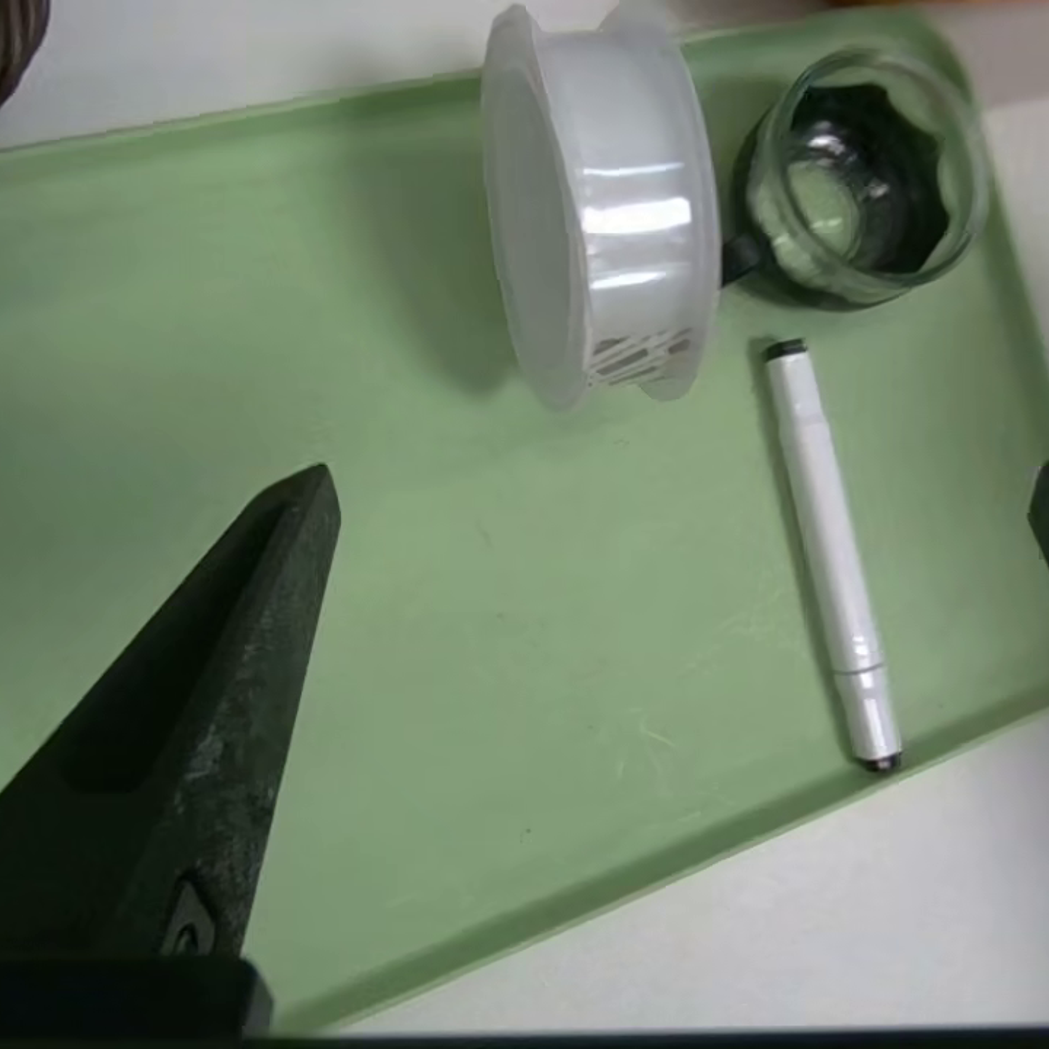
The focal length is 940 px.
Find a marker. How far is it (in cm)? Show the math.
Position in the image: (831, 554)
Opposite edges: (781, 343), (882, 771)
Size in the image = sqrt((882 - 781)^2 + (771 - 343)^2) = 440 px
Real size: about 15.6 cm
Depth = focal length * real size / size in the image = 940 * 15.6 / 440 = 33.3 cm
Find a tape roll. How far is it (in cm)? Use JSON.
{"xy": [596, 206], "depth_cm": 21.8}
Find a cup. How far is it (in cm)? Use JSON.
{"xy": [861, 198], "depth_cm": 33.9}
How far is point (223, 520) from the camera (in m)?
0.29
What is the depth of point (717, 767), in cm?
32.9
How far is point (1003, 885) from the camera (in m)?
0.36
